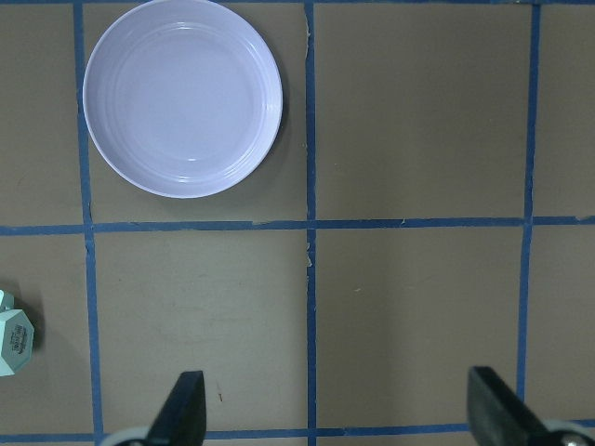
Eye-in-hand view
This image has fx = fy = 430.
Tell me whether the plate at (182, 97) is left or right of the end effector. left
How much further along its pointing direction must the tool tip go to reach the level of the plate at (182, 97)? approx. 31.8 cm
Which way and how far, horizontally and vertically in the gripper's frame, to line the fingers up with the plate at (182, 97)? left by 13.8 cm, up by 16.1 cm
